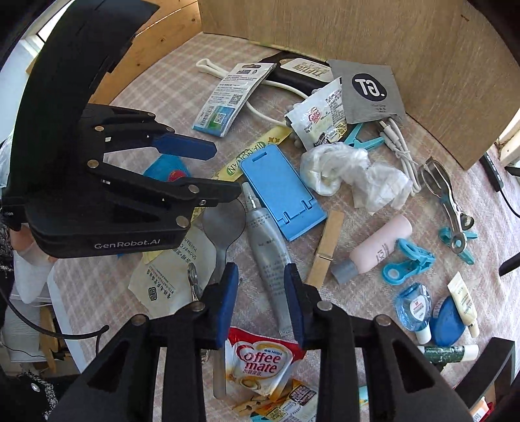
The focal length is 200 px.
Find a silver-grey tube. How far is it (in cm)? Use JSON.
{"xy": [271, 255], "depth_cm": 14.4}
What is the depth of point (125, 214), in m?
0.077
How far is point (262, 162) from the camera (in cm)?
16.0
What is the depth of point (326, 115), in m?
0.137
